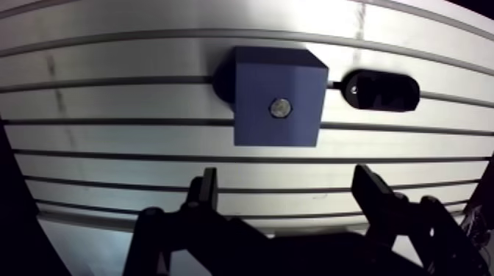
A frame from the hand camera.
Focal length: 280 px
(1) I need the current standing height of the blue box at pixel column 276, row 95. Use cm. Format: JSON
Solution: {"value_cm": 7.1}
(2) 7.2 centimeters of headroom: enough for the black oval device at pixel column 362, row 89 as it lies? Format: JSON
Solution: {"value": true}
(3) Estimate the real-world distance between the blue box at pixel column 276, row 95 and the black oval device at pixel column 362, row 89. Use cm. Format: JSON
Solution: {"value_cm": 11.9}
